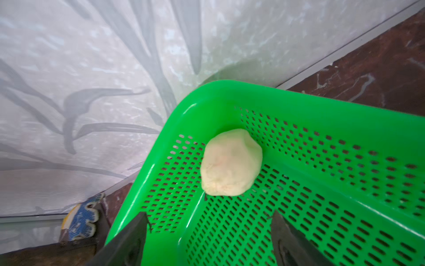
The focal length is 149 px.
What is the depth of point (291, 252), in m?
0.073
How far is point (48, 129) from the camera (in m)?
0.225
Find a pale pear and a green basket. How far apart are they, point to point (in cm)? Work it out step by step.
Pale pear: pixel (230, 162), depth ≈ 15.7 cm
Green basket: pixel (321, 110), depth ≈ 9.8 cm
Difference in the image plane ≈ 6.6 cm
Depth difference = 15.7 - 9.8 = 5.9 cm
Total distance = √(difference in the image plane² + depth difference²) = √(6.6² + 5.9²) = 8.9 cm
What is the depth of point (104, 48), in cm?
15.6
